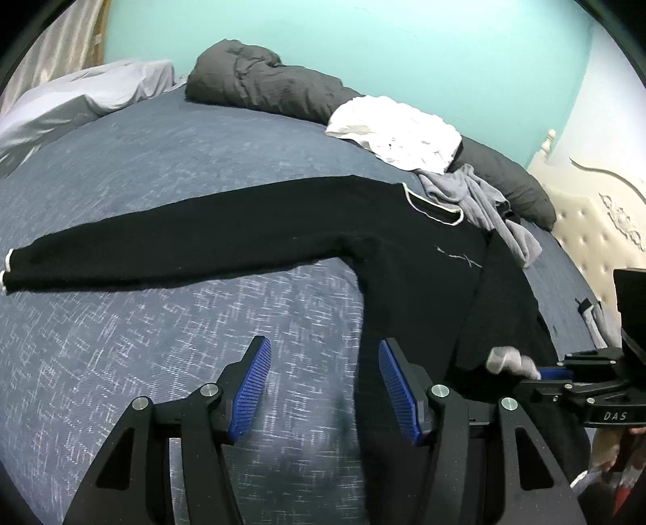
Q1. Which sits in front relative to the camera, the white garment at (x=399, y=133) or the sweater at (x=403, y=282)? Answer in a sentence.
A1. Between the sweater at (x=403, y=282) and the white garment at (x=399, y=133), the nearer to the camera turns out to be the sweater.

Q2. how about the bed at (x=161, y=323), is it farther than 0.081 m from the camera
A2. Yes

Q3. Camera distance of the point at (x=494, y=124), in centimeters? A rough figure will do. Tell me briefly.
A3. The point at (x=494, y=124) is at a depth of 95 cm.

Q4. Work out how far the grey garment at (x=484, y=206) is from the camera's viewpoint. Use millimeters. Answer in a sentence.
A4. In this image, the depth of the grey garment at (x=484, y=206) is roughly 550 mm.

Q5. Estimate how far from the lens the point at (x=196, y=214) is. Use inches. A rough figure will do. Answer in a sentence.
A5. From the lens, the point at (x=196, y=214) is about 9 in away.

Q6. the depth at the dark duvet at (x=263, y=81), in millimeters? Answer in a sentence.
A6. The range from the camera to the dark duvet at (x=263, y=81) is 595 mm.

